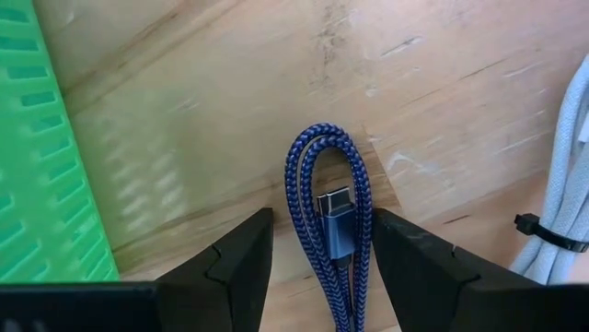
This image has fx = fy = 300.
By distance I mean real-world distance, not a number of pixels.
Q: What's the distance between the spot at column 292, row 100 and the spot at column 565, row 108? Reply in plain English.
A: Straight line: 8.1 centimeters.
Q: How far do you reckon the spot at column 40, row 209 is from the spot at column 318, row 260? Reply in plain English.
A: 8.6 centimeters
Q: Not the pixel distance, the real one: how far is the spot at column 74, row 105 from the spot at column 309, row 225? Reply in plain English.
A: roughly 8.8 centimeters
